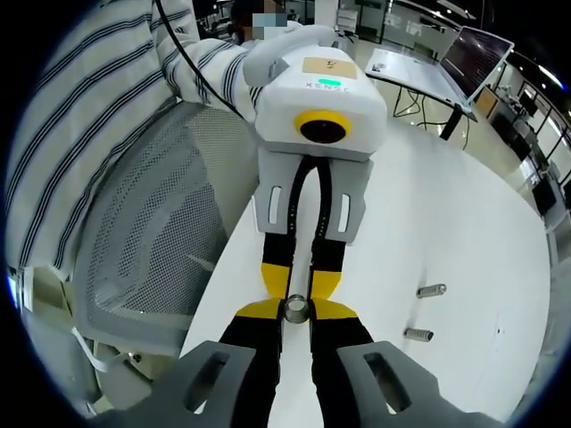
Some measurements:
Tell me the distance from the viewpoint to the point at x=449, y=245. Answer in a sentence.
The camera is separated from the point at x=449, y=245 by 24.9 centimetres.

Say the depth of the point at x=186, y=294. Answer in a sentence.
The point at x=186, y=294 sits 24.1 centimetres from the camera.

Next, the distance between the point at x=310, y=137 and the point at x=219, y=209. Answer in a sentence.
The straight-line distance between the point at x=310, y=137 and the point at x=219, y=209 is 24.2 centimetres.

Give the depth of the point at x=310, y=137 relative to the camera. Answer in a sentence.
From the viewpoint of this photo, the point at x=310, y=137 is 9.1 centimetres away.

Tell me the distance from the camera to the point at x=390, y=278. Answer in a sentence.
Seen from the camera, the point at x=390, y=278 lies at a depth of 23.5 centimetres.

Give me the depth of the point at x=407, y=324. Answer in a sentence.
The picture puts the point at x=407, y=324 at a depth of 20.2 centimetres.

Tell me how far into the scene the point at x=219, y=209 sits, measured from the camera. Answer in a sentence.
Along the camera's viewing axis, the point at x=219, y=209 is 29.4 centimetres out.

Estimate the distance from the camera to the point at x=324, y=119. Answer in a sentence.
Relative to the camera, the point at x=324, y=119 sits at a depth of 7.4 centimetres.

